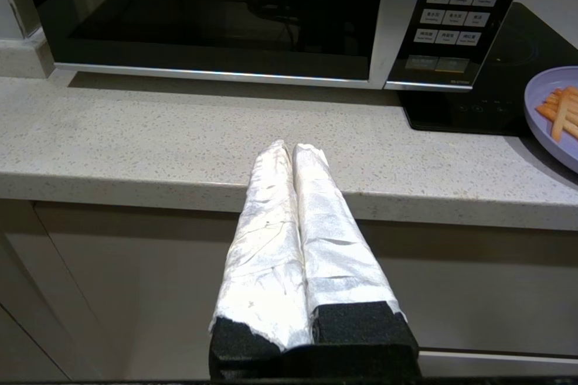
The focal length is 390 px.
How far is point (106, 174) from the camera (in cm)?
36.1
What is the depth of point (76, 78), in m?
0.479
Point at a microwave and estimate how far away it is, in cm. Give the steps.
Pixel: (344, 25)
Endpoints: (43, 27), (499, 27)
Apparent span = 499 - 43 = 456 px
Real span: about 47.5 cm
Distance = focal length * real span / apparent span = 390 * 47.5 / 456 = 40.6 cm
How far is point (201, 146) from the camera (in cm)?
39.1
